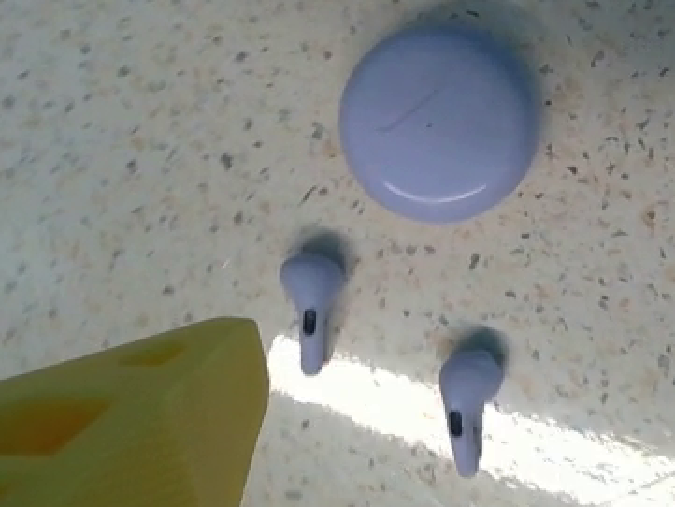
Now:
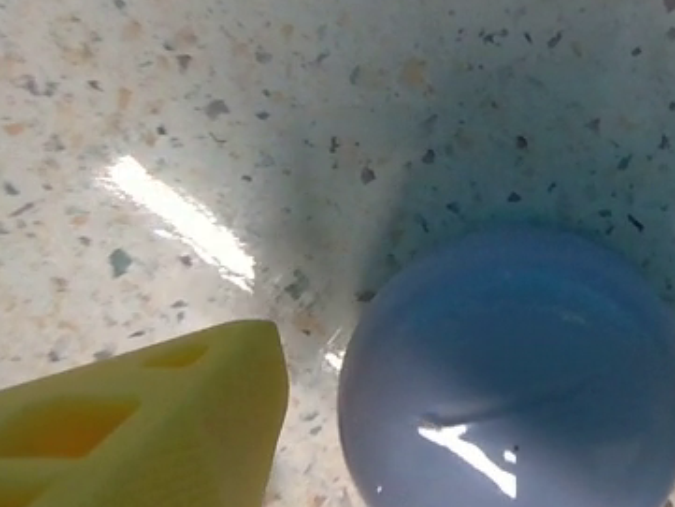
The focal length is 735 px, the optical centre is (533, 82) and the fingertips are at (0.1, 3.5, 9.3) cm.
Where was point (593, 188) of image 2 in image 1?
[441, 5]
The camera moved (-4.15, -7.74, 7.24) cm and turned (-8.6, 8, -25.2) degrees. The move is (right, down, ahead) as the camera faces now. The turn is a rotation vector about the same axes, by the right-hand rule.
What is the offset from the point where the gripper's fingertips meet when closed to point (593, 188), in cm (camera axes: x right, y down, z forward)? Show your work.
Match in image 1: (441, 5)
Lens distortion: small
With the camera's turn undone = (441, 5) rotated by (8.6, -8, 25.2) degrees = (402, -166)
Parallax in y = -166 − 188 = -354 px
Pixels from centre = -166 − 82 = -248 px
Depth = (focal length × move down − pixels from centre × move ahead) / parallax = (735 × (-7.74) − (-248) × 7.24) / (-354) = (-5688.9 − (-1795.52)) / (-354) = -3893.38 / (-354) = 11.0 cm
Right of the camera = (x − centre x) × depth / focal length = (593 − 533) × 11.0 / 735 = 0.9 cm
Down from the camera = (y − centre y) × depth / focal length = (188 − 82) × 11.0 / 735 = 1.6 cm
Offset = (right, down, depth) − fingertips = (0.9, 1.6, 11.0) − (0.1, 3.5, 9.3) = (0.8, -1.9, 1.7) cm
Would the fingertips close on that exact spot? no
